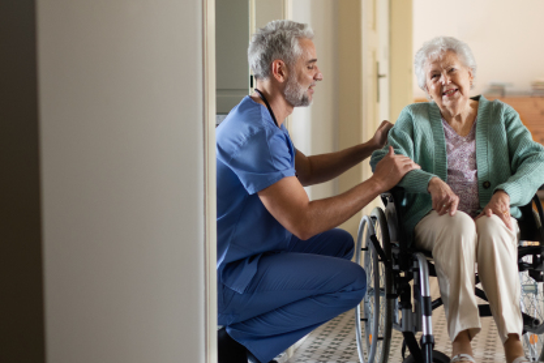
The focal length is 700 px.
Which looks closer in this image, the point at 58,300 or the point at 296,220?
the point at 58,300

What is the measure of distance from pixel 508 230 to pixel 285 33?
97 centimetres

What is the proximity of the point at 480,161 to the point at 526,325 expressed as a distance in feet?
1.84

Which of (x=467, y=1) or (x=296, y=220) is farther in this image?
(x=467, y=1)

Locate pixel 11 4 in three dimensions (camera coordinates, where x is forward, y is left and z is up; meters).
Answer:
(1.08, 0.40, 0.27)

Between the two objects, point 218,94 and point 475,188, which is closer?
point 475,188

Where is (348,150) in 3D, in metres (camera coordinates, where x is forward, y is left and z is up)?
(2.66, -0.29, 0.12)

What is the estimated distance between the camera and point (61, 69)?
1140 mm

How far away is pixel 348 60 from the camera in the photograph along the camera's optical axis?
353 centimetres

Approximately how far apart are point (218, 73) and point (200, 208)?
2.14 m

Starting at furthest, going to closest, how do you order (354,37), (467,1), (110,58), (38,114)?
(467,1) > (354,37) > (110,58) > (38,114)

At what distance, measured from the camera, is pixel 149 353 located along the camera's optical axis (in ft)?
4.87

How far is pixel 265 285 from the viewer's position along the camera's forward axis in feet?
7.41

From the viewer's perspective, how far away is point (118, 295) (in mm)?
1357

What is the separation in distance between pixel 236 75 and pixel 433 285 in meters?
1.58

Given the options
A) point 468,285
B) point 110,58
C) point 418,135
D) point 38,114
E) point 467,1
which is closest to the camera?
point 38,114

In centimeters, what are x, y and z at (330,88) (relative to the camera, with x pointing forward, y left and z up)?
(341, -29, 46)

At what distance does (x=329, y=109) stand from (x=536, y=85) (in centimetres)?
402

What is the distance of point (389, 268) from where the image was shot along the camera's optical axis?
2196mm

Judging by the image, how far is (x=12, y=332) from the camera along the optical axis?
3.73ft

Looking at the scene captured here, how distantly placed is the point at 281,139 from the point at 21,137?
46.5 inches

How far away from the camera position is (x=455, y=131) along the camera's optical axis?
2465 millimetres

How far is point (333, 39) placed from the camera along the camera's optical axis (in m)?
3.45
